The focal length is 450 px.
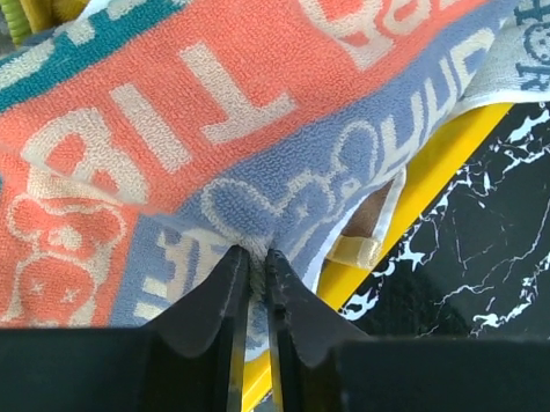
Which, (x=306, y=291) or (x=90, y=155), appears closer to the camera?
(x=306, y=291)

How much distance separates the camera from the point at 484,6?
22.4 centimetres

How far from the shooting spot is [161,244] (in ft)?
0.53

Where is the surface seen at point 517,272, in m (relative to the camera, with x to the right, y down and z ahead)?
(0.180, 0.049, 0.338)

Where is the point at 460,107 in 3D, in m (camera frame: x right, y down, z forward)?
(0.103, -0.055, 0.253)

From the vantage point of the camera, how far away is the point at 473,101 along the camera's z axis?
0.25 metres

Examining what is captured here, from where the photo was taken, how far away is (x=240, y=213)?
15.0 cm

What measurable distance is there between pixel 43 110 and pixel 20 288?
0.06 m

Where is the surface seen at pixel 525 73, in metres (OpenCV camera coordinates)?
(0.140, -0.074, 0.254)

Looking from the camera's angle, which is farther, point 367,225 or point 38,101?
point 367,225

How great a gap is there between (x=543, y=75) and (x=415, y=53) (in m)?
0.10

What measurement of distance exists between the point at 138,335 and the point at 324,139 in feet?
0.44

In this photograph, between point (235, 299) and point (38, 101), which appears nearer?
point (235, 299)

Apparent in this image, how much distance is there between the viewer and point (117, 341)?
3.9 centimetres

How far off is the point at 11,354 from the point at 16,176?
0.12 metres

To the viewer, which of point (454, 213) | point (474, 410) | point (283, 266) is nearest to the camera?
point (474, 410)

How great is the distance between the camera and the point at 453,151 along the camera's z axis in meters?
0.25

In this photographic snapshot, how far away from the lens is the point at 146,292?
0.17 m

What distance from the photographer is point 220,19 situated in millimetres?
138

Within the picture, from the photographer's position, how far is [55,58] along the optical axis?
0.13 m

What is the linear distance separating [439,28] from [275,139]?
4.47 inches

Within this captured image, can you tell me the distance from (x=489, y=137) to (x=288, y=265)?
254 millimetres

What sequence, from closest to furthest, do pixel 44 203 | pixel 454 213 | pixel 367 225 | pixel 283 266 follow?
pixel 283 266
pixel 44 203
pixel 367 225
pixel 454 213
